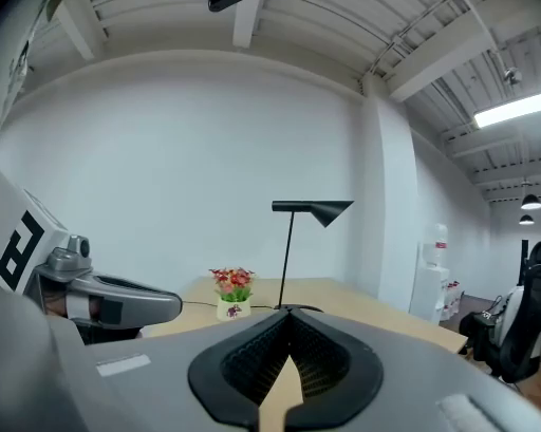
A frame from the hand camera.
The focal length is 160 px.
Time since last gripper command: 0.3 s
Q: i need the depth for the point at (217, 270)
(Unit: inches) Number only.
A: 21.9
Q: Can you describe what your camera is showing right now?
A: Past my dark gripper fingers, I see a light wooden table with a black desk lamp and a small pot of red flowers, in a white-walled room with a water dispenser and a black chair off to the right.
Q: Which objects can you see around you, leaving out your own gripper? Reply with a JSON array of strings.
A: ["black desk lamp", "potted red flowers", "wooden table", "water dispenser", "black office chair", "ceiling light", "hanging lamps"]
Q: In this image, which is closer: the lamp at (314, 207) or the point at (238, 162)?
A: lamp at (314, 207)
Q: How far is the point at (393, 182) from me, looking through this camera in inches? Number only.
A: 43.2
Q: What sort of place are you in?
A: A white-walled office-like room
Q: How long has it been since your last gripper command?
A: It has been 0.3 s since my last gripper command.
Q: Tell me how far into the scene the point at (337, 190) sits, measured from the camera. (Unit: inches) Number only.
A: 49.1
